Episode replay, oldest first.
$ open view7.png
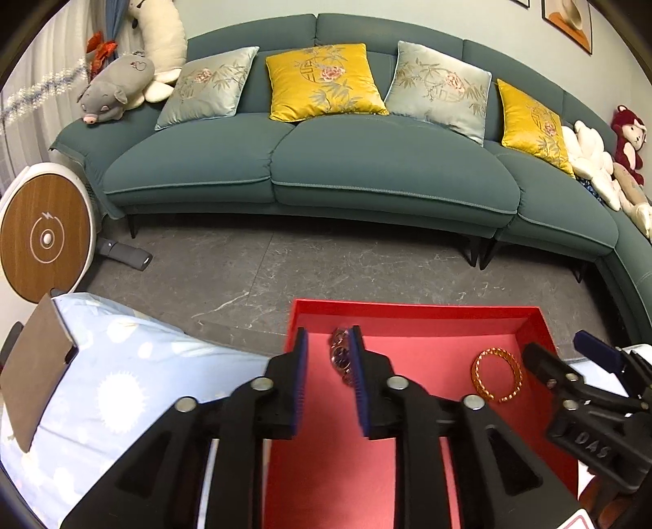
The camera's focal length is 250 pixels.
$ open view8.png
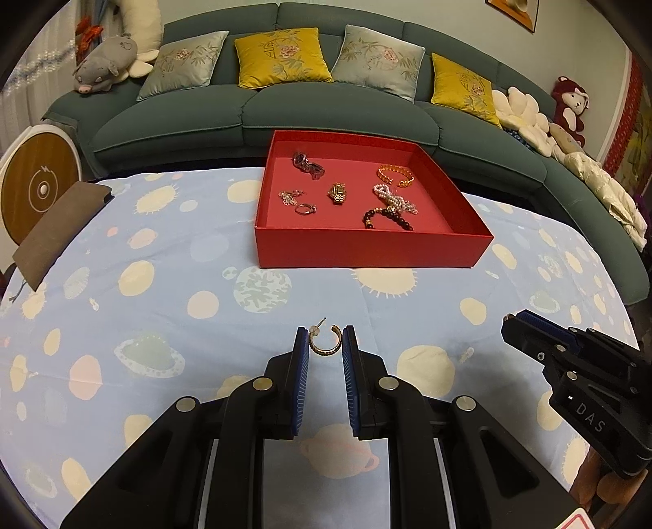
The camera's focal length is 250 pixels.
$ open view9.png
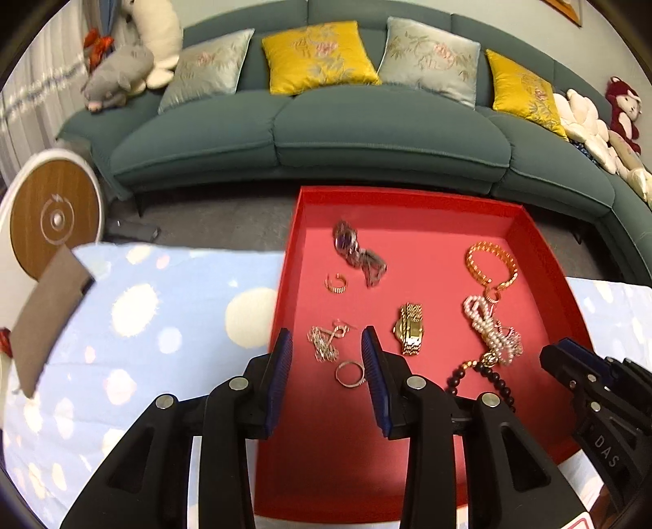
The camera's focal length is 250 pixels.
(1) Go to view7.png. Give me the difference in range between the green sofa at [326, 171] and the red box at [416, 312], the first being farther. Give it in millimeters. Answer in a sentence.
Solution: The green sofa at [326, 171] is farther by 377mm.
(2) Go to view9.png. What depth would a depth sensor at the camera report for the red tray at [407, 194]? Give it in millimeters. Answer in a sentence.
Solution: It's about 215mm away.
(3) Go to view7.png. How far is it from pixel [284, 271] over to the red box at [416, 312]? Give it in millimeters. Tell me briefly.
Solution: Looks like 635mm.
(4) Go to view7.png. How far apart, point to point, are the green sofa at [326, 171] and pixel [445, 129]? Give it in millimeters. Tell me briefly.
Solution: ~545mm
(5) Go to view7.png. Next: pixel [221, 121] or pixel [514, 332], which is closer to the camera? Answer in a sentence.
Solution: I'd say pixel [514, 332].
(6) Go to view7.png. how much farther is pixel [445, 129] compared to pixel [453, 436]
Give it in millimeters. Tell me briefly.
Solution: 676mm more distance.
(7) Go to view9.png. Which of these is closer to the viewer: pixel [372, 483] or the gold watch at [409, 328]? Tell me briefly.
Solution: pixel [372, 483]
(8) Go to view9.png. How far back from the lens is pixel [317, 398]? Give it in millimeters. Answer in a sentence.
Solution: Its depth is about 152mm.
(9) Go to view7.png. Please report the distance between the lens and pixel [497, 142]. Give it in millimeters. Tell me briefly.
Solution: Around 770mm.
